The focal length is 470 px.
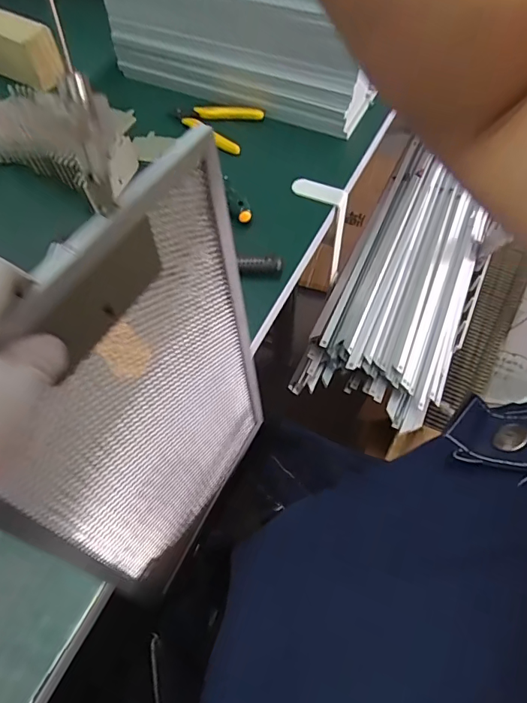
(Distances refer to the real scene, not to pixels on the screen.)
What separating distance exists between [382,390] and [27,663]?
0.433 meters

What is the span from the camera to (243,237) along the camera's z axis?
520mm

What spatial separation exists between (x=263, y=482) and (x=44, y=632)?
20.7 cm

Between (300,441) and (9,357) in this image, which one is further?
(300,441)

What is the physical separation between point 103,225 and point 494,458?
193 millimetres

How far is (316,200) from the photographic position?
20.89 inches

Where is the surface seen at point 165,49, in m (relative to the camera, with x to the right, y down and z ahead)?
(-0.126, -0.389, 0.607)

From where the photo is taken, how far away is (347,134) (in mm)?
567

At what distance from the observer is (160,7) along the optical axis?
1.868 feet

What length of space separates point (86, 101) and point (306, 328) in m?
1.014

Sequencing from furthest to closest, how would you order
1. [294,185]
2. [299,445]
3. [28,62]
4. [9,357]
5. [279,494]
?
[28,62] → [294,185] → [299,445] → [279,494] → [9,357]

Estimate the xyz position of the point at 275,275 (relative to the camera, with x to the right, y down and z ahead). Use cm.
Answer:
(1.2, -7.7, 47.4)

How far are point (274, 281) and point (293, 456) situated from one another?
176 mm

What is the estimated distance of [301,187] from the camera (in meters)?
0.531

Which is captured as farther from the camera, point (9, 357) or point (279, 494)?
point (279, 494)

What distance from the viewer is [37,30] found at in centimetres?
59.5

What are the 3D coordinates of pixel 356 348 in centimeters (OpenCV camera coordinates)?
(11.1, -0.4, 56.2)

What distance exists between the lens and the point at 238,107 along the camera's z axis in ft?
1.978

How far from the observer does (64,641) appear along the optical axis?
321 millimetres

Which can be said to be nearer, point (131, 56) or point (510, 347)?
point (131, 56)

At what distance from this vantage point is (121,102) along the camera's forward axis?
705 millimetres

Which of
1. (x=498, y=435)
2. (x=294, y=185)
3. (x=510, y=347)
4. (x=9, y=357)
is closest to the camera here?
(x=9, y=357)

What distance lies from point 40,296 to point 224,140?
0.437 metres
